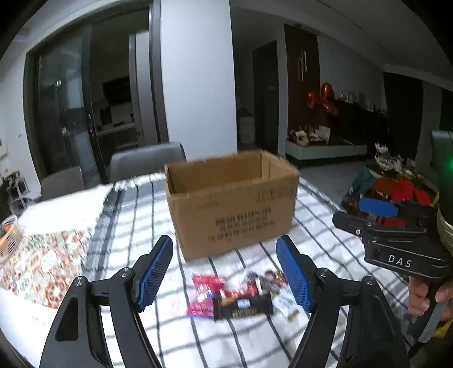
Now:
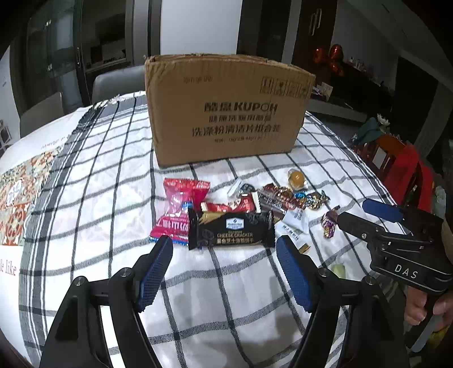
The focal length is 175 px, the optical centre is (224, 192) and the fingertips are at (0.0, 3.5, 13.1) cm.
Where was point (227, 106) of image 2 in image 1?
[232, 219]
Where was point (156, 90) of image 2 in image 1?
[179, 217]
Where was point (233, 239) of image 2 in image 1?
[243, 313]
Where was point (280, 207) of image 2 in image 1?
[276, 287]
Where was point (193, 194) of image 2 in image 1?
[214, 286]
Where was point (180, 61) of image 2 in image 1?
[193, 195]
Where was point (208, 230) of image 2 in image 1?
[226, 309]
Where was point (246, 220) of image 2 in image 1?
[251, 300]
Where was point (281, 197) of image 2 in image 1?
[278, 279]
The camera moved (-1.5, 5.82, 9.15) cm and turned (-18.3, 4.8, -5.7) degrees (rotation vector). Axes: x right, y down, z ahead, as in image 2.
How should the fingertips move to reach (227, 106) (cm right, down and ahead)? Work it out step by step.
Same point in image 1: (232, 219)
Lens distortion: too large to triangulate
Depth ≈ 19.9 cm
Right of the camera ≈ 0.3 cm
Down from the camera ≈ -10.8 cm
Offset = (right, down, depth) - fingertips = (0.3, -10.8, 19.9) - (0.0, 3.5, 13.1) = (0.3, -14.3, 6.8) cm
Between the fingers? no
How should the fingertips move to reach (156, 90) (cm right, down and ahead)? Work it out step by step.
Same point in image 1: (179, 217)
Lens distortion: too large to triangulate
Depth ≈ 15.7 cm
Right of the camera ≈ -7.5 cm
Down from the camera ≈ -11.3 cm
Offset = (right, down, depth) - fingertips = (-7.5, -11.3, 15.7) - (0.0, 3.5, 13.1) = (-7.5, -14.8, 2.6) cm
Between the fingers? no
